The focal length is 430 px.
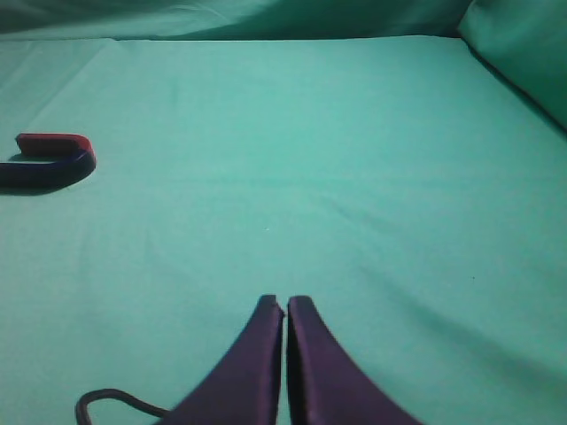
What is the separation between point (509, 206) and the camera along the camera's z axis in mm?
330

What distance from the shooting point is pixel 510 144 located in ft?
1.270

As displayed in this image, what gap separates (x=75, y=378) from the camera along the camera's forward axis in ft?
0.760

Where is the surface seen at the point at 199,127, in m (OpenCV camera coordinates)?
(-0.081, -0.065, 0.413)

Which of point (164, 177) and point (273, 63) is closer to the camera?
point (164, 177)

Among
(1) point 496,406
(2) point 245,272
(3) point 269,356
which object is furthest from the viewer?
(2) point 245,272

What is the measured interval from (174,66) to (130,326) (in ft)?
1.119

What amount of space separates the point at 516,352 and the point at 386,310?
0.072 m

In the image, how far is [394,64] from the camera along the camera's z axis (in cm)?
50.8

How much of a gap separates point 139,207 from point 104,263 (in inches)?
2.18

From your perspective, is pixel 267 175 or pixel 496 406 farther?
pixel 267 175

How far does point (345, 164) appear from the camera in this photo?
370 millimetres

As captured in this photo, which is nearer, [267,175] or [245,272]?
[245,272]

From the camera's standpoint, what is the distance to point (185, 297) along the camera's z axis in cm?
26.9

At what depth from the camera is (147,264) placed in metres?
0.289

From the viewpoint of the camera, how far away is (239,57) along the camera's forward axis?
52.6cm

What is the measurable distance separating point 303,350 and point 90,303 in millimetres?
221

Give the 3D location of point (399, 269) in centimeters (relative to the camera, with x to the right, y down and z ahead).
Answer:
(7.5, 4.8, 28.6)

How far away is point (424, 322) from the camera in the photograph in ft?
0.840

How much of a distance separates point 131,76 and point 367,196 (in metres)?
0.311

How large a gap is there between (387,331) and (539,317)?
0.301 ft

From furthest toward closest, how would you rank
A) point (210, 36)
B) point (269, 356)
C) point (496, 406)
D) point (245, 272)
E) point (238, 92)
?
1. point (210, 36)
2. point (238, 92)
3. point (245, 272)
4. point (496, 406)
5. point (269, 356)

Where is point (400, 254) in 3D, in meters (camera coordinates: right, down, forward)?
(0.078, 0.040, 0.296)
